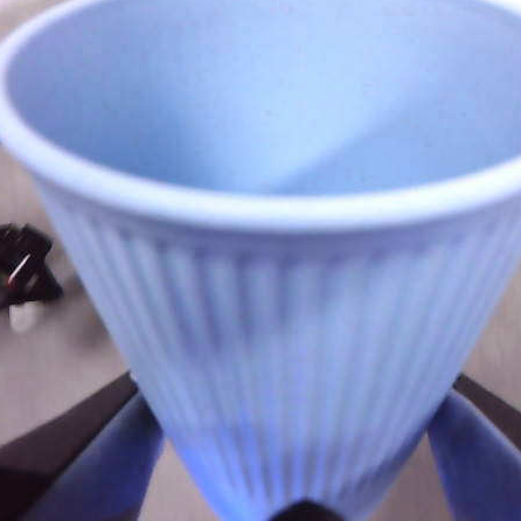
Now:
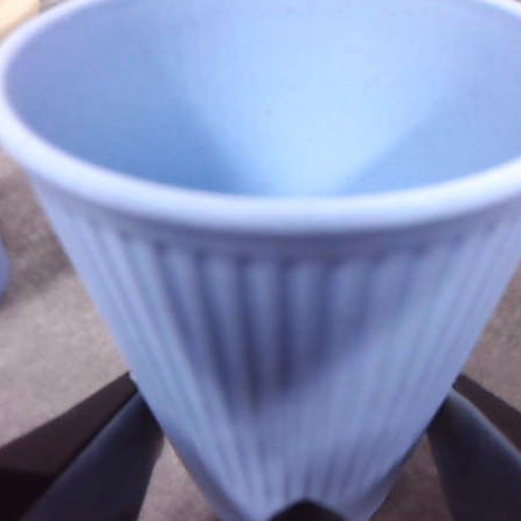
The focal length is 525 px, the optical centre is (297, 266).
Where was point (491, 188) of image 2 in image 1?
on the gripper
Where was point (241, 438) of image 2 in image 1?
moved
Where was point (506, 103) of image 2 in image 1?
moved
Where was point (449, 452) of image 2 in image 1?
on the gripper
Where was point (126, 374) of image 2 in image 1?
on the gripper
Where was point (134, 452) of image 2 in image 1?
on the gripper
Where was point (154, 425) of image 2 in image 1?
on the gripper
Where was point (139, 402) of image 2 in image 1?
on the gripper
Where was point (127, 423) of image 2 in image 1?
on the gripper
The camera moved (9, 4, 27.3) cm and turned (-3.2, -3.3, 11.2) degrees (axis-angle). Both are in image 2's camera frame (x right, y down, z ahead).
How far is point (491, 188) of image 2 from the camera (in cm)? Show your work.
Same point in image 1: it moves with the camera, so can't triangulate
Estimated depth ≈ 4.8 cm
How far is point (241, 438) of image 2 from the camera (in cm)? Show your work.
Same point in image 1: it moved, so can't triangulate
Estimated depth ≈ 7.8 cm
